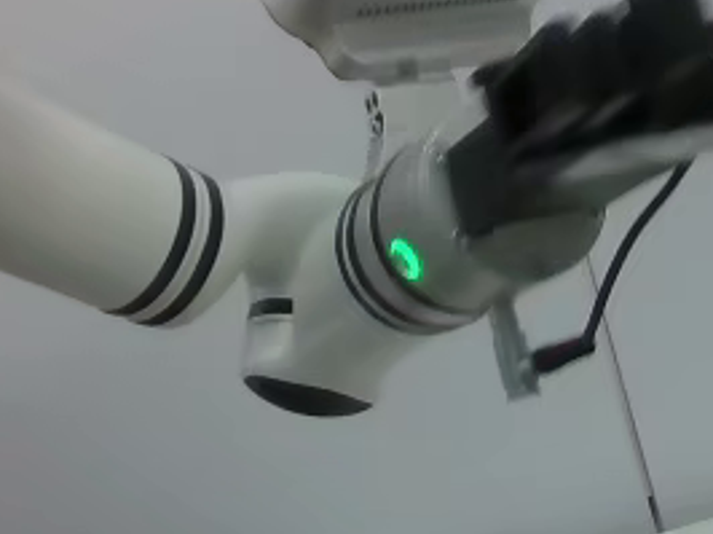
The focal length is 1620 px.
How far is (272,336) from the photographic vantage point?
23.26 inches

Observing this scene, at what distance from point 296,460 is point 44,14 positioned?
0.26 meters

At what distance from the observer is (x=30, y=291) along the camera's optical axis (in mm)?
877

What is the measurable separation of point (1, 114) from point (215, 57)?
331mm

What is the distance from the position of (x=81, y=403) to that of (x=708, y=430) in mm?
338

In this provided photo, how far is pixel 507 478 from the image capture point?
2.896 feet

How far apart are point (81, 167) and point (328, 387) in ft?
0.38

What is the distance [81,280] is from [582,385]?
383 millimetres

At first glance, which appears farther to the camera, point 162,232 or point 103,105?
point 103,105

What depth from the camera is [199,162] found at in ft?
2.83

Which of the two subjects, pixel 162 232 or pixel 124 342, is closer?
pixel 162 232

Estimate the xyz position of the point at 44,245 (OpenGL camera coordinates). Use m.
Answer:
(-0.101, 0.006, -0.551)

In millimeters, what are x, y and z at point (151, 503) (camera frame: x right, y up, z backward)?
(-110, -127, -888)

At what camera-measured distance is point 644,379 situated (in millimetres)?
875

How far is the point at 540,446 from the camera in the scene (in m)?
0.88

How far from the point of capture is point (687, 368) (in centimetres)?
87.4

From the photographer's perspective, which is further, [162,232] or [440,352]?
[440,352]

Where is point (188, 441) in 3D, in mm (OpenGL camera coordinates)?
(-89, -94, -884)

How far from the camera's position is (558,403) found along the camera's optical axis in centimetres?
87.8

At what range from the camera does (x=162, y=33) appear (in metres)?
0.86

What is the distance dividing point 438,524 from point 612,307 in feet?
0.50
